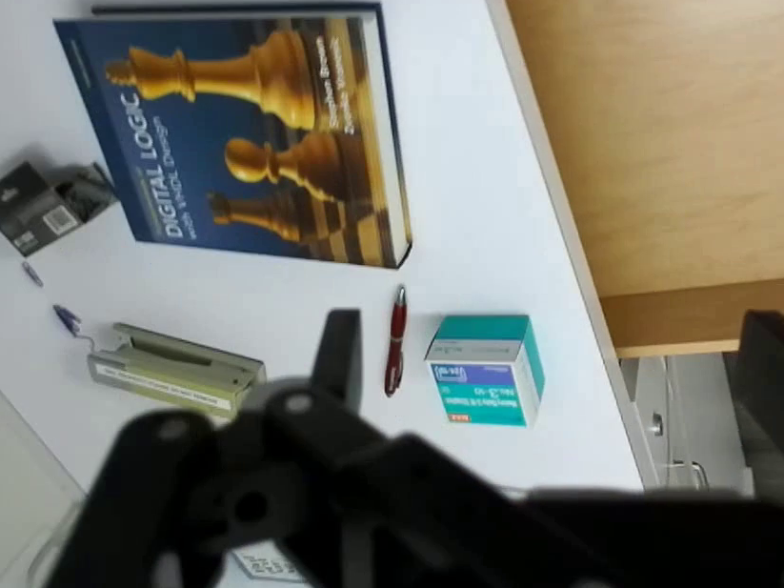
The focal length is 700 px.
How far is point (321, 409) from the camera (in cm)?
11.4
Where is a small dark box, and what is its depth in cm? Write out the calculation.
Position in the image: (30, 208)
Edge pixels: (21, 163), (67, 234)
Apparent size = √((67 - 21)² + (234 - 163)²) = 85 px
Actual size ≈ 7.3 cm
Distance = focal length × actual size / apparent size = 700 × 7.3 / 85 = 60.1 cm
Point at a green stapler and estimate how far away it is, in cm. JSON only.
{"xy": [178, 375], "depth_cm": 69.1}
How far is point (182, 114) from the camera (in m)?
0.522
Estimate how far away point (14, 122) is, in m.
0.632
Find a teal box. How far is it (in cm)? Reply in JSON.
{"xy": [483, 369], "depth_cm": 53.7}
